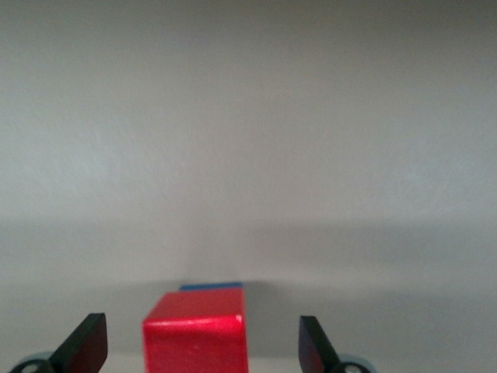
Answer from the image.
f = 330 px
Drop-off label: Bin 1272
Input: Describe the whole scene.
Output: A shiny red block sits at the bottom of the view, with a strip of blue visible just behind it. Two dark gripper fingers are at the lower left and lower right. The rest of the view is a plain, pale grey surface with soft shadows.
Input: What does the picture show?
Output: A red block with a bit of blue behind it lies between two dark gripper fingers against a plain grey background.
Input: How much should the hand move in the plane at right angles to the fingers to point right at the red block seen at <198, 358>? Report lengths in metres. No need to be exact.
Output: left 0.00 metres / down 0.02 metres
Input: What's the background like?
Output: A plain, pale grey surface
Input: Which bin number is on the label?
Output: The label says bin 1272.
